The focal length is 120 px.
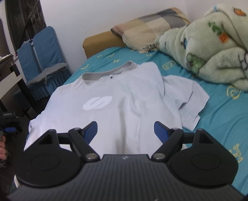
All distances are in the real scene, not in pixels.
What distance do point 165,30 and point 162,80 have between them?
62.8 centimetres

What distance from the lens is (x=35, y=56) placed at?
1.092 meters

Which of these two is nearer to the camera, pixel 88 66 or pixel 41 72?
pixel 88 66

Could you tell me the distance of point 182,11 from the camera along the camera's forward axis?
832mm

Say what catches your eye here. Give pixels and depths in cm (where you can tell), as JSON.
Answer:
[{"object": "white T-shirt", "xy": [121, 99], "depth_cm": 30.8}, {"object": "teal bed sheet", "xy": [225, 114]}, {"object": "green fleece blanket", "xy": [209, 46], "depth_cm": 26.8}, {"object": "blue-covered chair", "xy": [45, 62], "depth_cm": 110.7}, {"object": "checked pillow", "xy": [152, 26], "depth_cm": 74.6}]

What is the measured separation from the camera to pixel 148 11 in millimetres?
866

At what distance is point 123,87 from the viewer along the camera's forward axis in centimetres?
35.1

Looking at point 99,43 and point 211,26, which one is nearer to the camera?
point 211,26

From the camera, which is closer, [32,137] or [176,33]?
[32,137]

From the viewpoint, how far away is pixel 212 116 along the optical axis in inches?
8.72

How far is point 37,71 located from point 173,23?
1613 millimetres

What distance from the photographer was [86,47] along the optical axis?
38.19 inches

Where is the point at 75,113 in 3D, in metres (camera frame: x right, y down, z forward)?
(-0.150, 0.054, 0.323)

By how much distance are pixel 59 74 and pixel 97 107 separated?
3.081 ft

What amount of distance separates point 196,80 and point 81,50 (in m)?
1.150

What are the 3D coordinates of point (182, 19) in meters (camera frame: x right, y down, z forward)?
(0.476, -0.644, 0.730)

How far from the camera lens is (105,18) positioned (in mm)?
922

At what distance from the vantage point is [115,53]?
2.617ft
